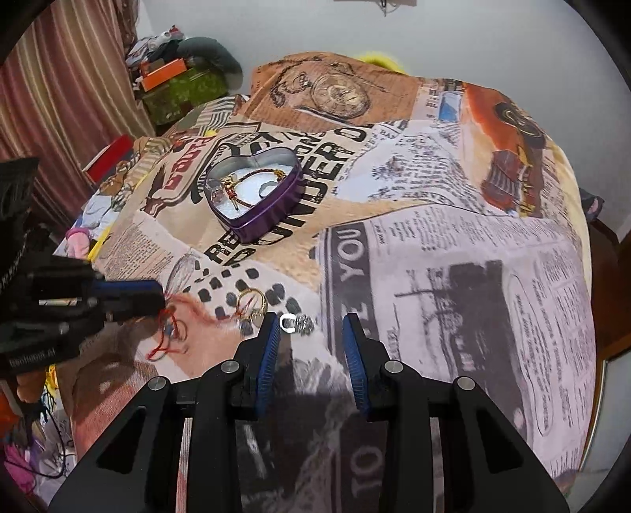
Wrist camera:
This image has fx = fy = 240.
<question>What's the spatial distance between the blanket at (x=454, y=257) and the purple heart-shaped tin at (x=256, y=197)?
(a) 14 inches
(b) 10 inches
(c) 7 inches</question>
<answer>c</answer>
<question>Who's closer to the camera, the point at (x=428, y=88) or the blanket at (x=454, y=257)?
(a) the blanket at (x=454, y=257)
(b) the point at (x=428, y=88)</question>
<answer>a</answer>
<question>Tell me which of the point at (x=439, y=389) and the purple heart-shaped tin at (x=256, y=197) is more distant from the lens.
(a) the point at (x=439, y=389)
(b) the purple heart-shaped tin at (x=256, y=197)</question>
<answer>b</answer>
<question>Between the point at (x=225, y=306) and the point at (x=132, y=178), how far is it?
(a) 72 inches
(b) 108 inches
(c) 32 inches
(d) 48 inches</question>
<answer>c</answer>
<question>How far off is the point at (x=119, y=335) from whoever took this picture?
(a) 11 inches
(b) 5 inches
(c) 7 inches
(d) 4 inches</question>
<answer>b</answer>
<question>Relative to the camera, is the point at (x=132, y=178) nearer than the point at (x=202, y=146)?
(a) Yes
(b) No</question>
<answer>b</answer>
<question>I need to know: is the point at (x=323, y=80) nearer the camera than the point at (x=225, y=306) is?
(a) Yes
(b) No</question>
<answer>b</answer>
